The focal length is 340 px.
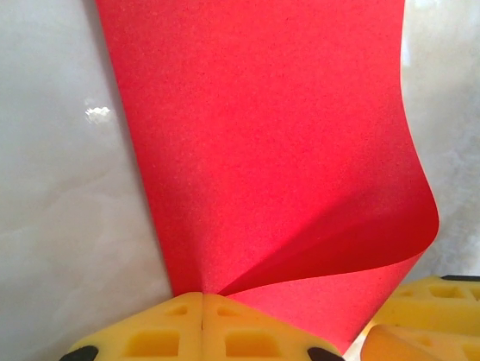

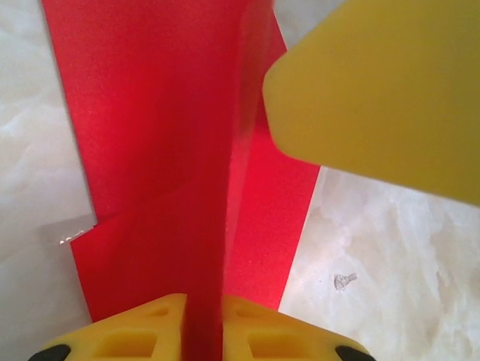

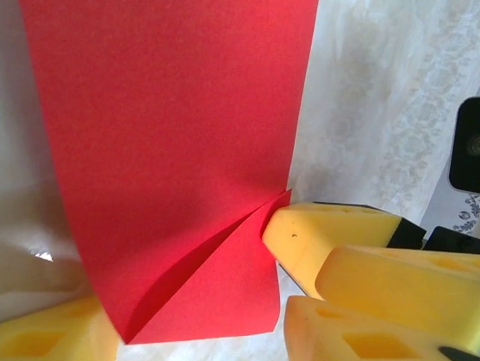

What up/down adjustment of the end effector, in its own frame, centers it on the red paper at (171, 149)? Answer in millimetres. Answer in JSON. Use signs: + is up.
{"up_mm": 41}
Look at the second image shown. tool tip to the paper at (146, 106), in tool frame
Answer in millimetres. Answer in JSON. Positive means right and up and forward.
{"right_mm": -18, "up_mm": 48, "forward_mm": 36}
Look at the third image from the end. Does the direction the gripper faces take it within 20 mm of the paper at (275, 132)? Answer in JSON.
{"result": false}
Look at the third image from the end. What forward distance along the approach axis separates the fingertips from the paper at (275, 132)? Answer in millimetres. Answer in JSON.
{"result_mm": 21}
